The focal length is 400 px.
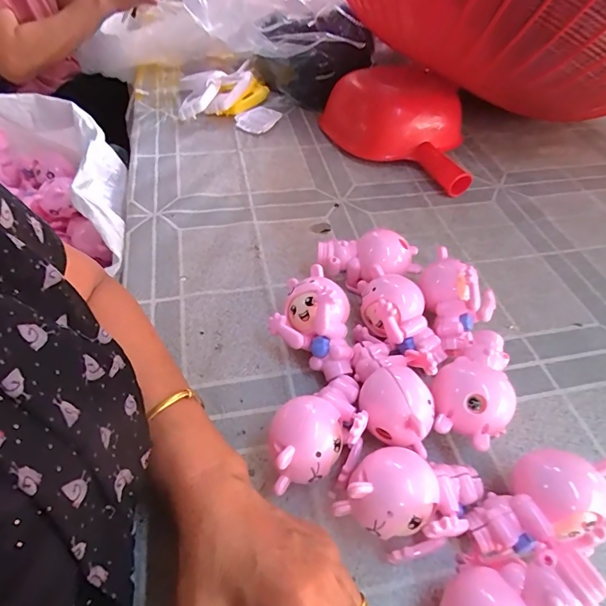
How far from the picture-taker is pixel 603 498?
0.249 metres

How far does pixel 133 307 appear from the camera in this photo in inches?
12.78

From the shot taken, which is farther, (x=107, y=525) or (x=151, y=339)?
(x=151, y=339)

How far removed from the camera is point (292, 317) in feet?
1.150

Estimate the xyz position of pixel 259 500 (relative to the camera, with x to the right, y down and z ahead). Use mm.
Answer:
(-25, 113, 232)

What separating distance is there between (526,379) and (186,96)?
0.616 metres

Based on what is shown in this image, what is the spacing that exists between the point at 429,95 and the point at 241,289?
36.3cm

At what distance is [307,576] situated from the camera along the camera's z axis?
0.192m

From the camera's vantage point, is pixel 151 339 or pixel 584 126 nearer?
pixel 151 339

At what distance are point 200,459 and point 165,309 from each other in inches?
7.63

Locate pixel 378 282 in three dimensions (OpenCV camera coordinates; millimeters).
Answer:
(68, -18, 361)

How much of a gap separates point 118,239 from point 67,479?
0.317m

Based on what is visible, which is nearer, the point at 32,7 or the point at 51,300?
the point at 51,300

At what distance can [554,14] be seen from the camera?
1.142ft

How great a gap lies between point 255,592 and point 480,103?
645 mm

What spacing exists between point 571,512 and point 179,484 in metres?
0.235

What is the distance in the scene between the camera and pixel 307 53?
592 millimetres

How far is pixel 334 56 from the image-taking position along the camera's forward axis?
0.586 metres

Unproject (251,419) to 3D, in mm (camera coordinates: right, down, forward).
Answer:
(-41, 94, 326)

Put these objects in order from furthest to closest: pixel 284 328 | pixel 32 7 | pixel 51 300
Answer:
pixel 32 7 → pixel 284 328 → pixel 51 300

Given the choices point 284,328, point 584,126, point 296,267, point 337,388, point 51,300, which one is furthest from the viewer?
point 584,126

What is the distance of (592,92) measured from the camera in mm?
431

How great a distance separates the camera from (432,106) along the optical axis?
1.756 ft
